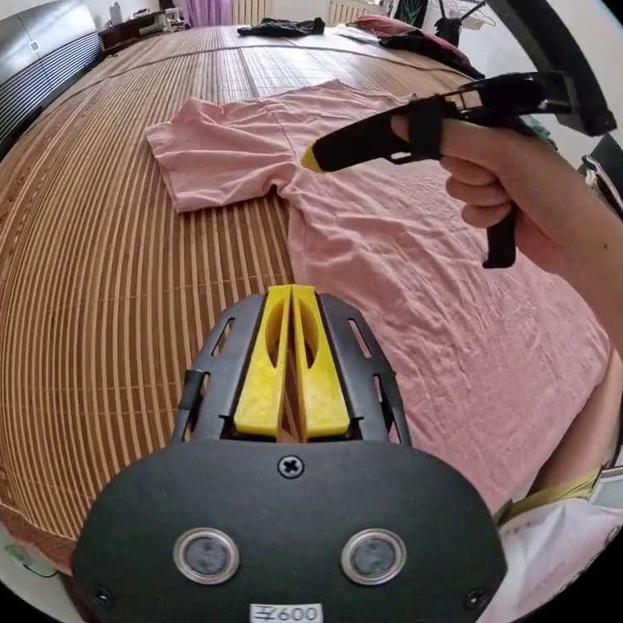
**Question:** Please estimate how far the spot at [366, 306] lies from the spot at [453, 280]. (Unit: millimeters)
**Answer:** Close to 129 mm.

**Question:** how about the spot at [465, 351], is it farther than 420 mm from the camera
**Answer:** Nope.

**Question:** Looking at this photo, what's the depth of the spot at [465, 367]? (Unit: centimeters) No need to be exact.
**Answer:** The camera is 24 cm from the spot at [465, 367].

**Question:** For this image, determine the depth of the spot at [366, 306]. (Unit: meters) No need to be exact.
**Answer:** About 0.25 m from the camera.

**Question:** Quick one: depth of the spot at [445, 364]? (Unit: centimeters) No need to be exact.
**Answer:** Its depth is about 24 cm.

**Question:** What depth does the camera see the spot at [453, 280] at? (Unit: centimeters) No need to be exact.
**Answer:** 27 cm, roughly.

